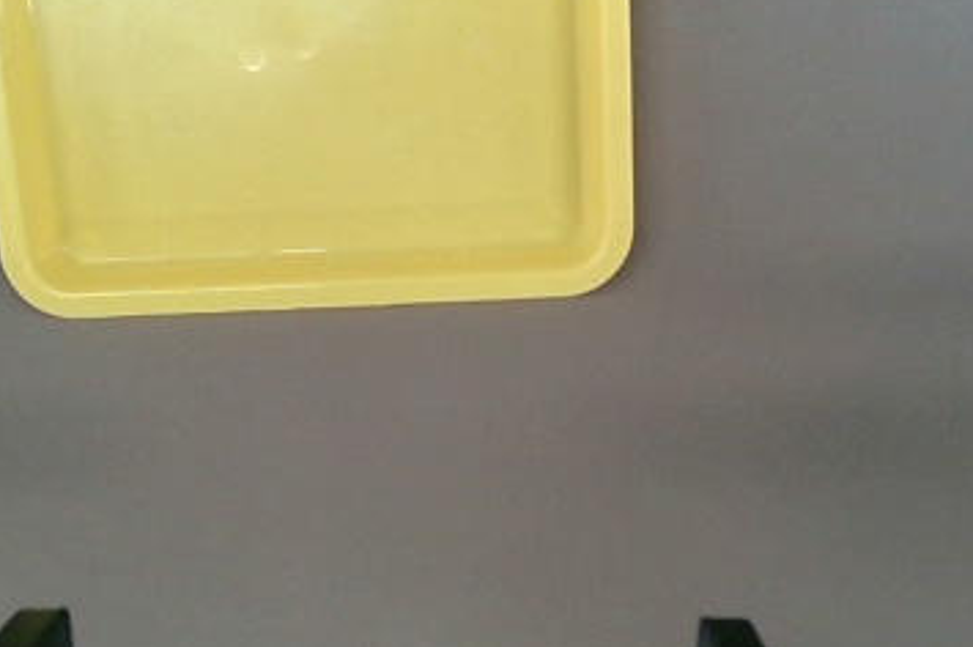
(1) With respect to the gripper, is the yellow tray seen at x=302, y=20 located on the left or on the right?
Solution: Left
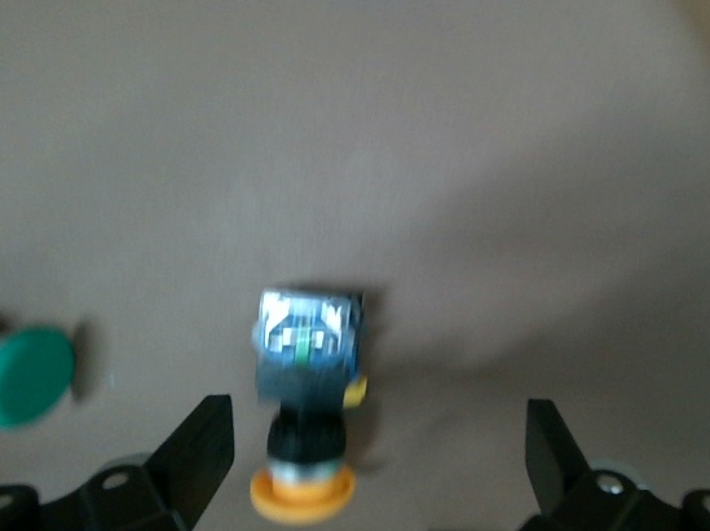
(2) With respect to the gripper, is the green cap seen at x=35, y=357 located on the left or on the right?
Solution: Left
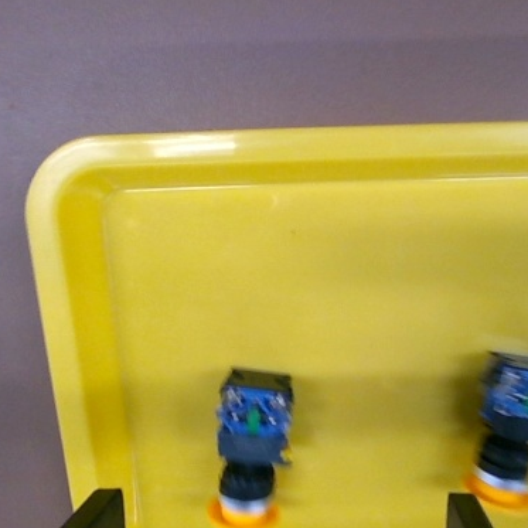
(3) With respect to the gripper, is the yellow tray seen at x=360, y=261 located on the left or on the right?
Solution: Right
